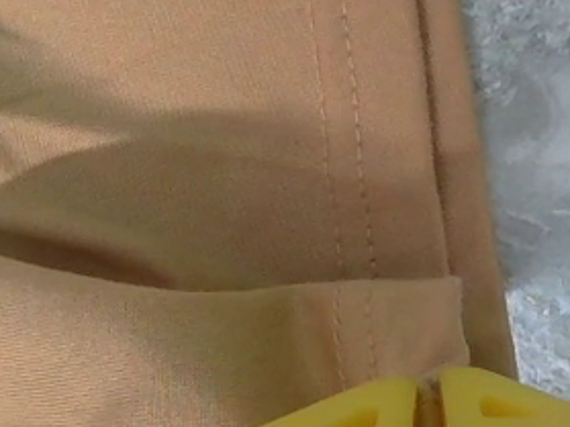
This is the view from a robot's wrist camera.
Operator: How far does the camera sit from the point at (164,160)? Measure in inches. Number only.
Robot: 5.4
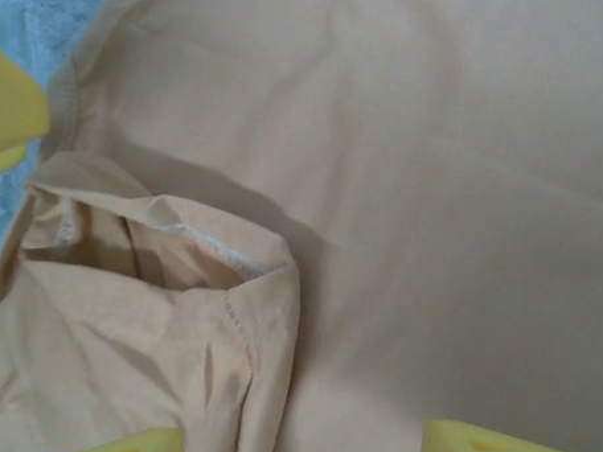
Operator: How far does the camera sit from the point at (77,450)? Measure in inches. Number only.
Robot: 7.2
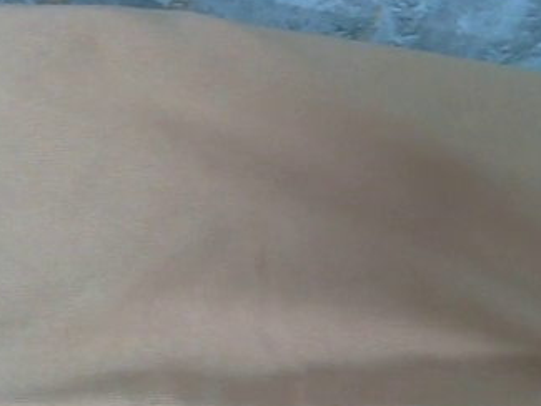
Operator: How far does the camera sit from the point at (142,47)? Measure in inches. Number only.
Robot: 5.6
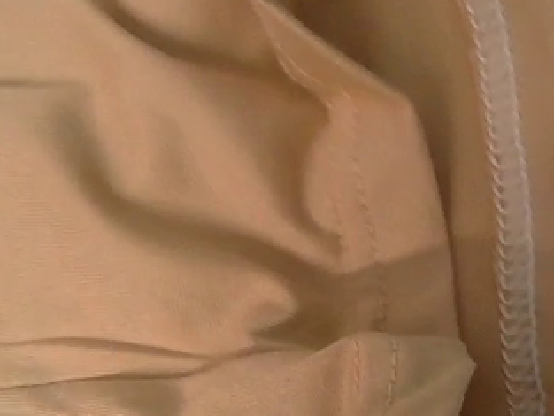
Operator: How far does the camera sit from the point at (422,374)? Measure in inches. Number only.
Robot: 4.0
